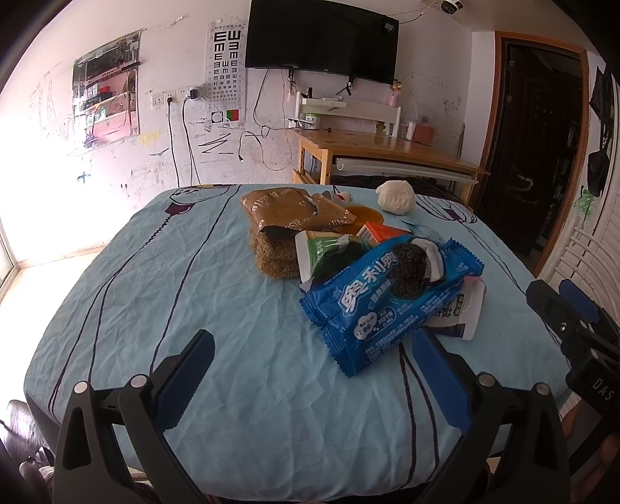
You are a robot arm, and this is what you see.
Q: Depth reading at the blue biscuit packet @ (391, 306)?
A: 0.142 m
Q: Depth reading at the worktop @ (233, 388)?
A: 0.118 m
Q: Depth reading at the spot at (458, 380)?
A: 0.063 m
Q: Depth reading at the spot at (320, 139)?
A: 0.930 m
